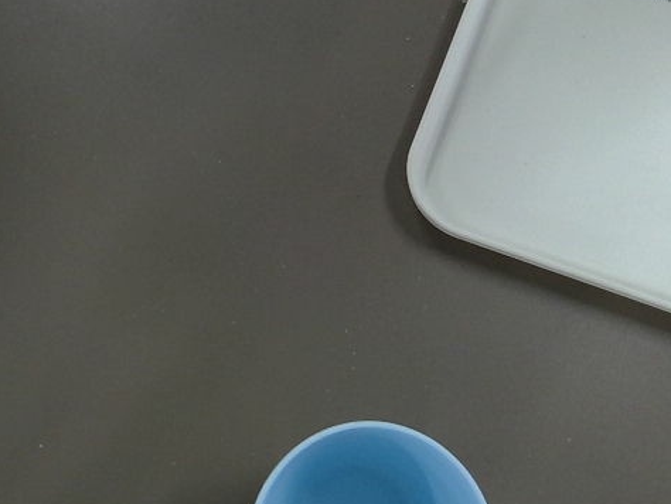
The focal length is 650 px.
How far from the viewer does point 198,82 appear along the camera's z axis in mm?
338

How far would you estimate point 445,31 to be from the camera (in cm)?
34.9

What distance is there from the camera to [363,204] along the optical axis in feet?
1.050

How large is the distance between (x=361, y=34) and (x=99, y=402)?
22.6 cm

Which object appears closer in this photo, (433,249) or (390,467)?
(390,467)

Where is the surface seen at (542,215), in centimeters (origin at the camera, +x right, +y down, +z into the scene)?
(9.8, -1.7, 31.9)

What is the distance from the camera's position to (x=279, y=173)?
32.4 centimetres

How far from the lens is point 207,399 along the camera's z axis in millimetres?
290

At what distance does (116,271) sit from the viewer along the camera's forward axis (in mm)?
307

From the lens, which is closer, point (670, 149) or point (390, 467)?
point (390, 467)

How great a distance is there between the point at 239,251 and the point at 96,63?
13.1 cm

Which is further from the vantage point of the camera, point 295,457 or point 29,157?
point 29,157

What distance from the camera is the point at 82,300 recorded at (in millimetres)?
302

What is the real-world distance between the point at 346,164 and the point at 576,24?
14.4cm

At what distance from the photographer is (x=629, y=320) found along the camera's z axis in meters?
0.307

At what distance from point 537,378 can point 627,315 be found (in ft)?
0.171

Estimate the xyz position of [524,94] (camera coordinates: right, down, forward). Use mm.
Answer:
(95, -80, 339)

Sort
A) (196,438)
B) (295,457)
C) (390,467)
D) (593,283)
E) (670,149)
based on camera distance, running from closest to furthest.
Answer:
(295,457), (390,467), (196,438), (593,283), (670,149)

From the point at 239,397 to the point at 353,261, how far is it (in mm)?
82

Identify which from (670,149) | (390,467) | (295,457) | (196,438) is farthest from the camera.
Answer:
(670,149)

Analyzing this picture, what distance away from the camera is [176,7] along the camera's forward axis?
35.1 centimetres

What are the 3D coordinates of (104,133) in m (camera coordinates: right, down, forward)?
(-0.118, -0.060, 0.328)

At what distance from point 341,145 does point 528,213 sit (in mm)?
96
